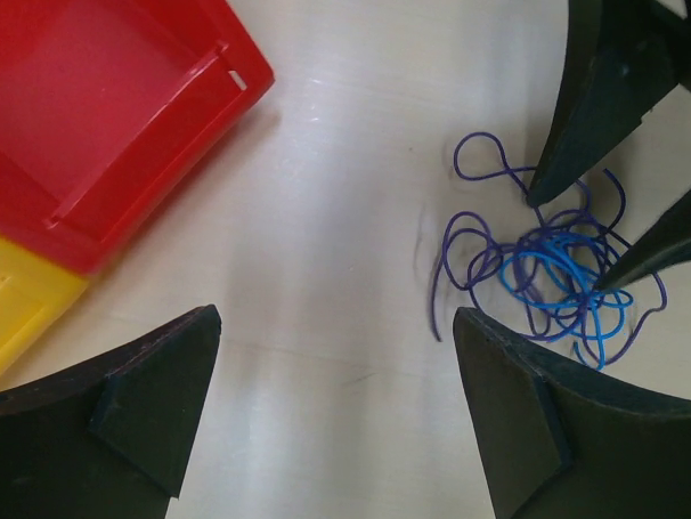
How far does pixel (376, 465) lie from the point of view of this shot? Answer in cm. about 21.6 cm
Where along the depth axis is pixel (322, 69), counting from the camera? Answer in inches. about 9.1 in
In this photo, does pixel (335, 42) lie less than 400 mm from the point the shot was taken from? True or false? true
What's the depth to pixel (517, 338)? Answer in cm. about 11.0 cm
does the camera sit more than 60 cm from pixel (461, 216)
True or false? false
